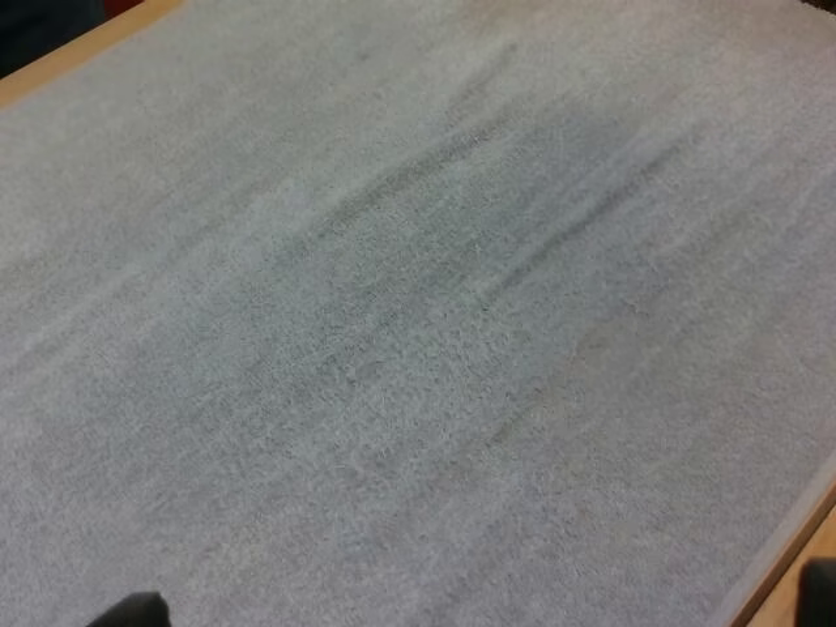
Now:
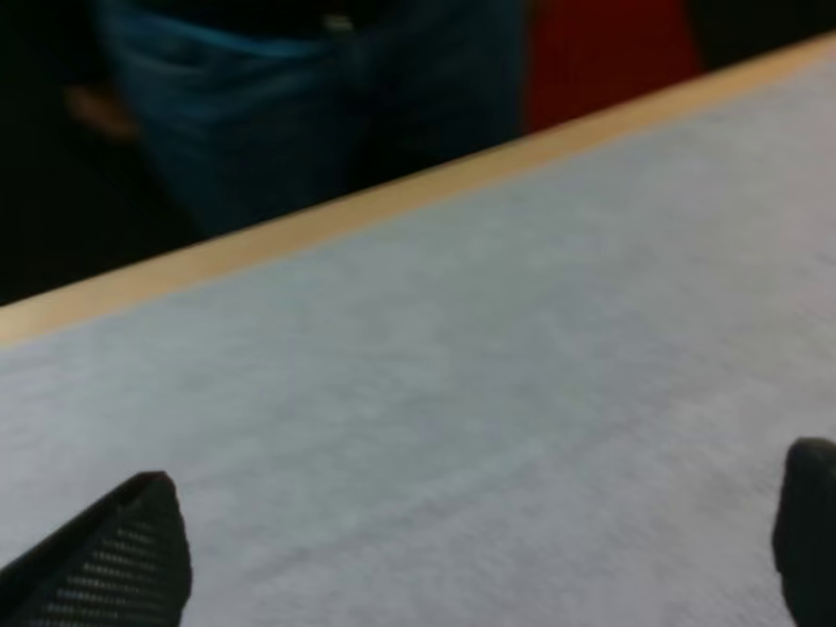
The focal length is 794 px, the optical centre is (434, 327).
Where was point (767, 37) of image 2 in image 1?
out of view
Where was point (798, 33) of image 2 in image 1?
out of view
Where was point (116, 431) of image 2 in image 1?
out of view
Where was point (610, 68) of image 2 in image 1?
out of view
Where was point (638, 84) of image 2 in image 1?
out of view
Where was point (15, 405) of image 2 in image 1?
out of view
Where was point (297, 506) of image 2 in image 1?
out of view
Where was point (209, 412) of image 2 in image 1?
out of view
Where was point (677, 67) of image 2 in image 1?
out of view
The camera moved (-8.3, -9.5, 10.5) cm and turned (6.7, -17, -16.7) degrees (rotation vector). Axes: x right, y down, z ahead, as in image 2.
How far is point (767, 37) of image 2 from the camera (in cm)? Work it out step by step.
Match in image 1: out of view, so can't triangulate
Estimated depth ≈ 104.8 cm
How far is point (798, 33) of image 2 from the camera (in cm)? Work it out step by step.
Match in image 1: out of view, so can't triangulate
Estimated depth ≈ 106.7 cm
